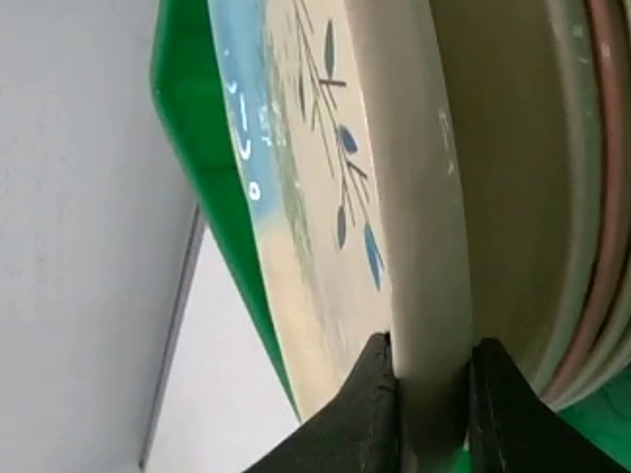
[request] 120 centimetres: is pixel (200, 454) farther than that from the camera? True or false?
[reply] false
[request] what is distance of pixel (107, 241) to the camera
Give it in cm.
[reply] approx. 64.1 centimetres
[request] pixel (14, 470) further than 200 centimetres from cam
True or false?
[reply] false
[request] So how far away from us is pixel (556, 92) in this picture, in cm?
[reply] approx. 14.3 centimetres
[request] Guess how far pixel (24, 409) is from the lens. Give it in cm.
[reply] approx. 81.3 centimetres
